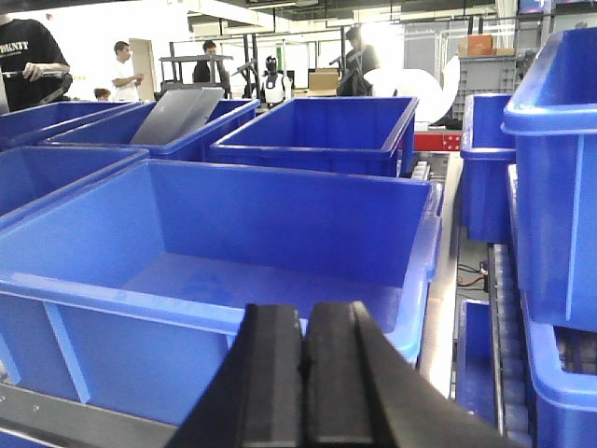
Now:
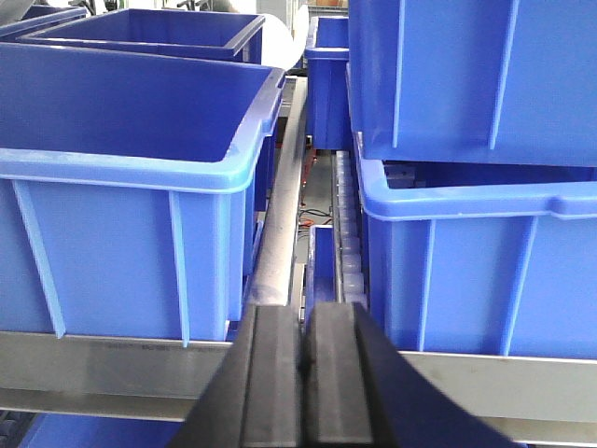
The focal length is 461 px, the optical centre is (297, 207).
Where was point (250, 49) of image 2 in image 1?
[403, 140]
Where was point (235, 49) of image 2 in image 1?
[391, 151]
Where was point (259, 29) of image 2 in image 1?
[412, 116]
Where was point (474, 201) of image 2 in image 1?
out of view
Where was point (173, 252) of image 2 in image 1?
hidden
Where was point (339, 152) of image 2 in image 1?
[496, 245]
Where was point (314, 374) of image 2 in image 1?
on the gripper
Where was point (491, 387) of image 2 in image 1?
out of view
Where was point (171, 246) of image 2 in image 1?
hidden
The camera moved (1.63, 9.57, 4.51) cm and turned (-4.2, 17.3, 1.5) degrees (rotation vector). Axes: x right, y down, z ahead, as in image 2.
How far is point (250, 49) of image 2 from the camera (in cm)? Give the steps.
Match in image 1: (403, 140)
Lens distortion: small
With the camera's turn undone = (403, 140) rotated by (4.2, -17.3, -1.5) degrees = (260, 106)
Parallax in y = 106 - 49 = 57 px
Pixels from centre = 106 - 207 = -101 px
Depth = (focal length * move down - pixels from centre * move ahead) / parallax = (461 * 9.57 - (-101) * 4.51) / 57 = (4411.77 - (-455.51)) / 57 = 4867.28 / 57 = 85.4 cm
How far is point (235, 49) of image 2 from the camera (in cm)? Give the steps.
Match in image 1: (391, 151)
Lens distortion: small
With the camera's turn undone = (391, 151) rotated by (4.2, -17.3, -1.5) degrees = (249, 117)
Parallax in y = 117 - 49 = 68 px
Pixels from centre = 117 - 207 = -90 px
Depth = (focal length * move down - pixels from centre * move ahead) / parallax = (461 * 9.57 - (-90) * 4.51) / 68 = (4411.77 - (-405.9)) / 68 = 4817.67 / 68 = 70.8 cm
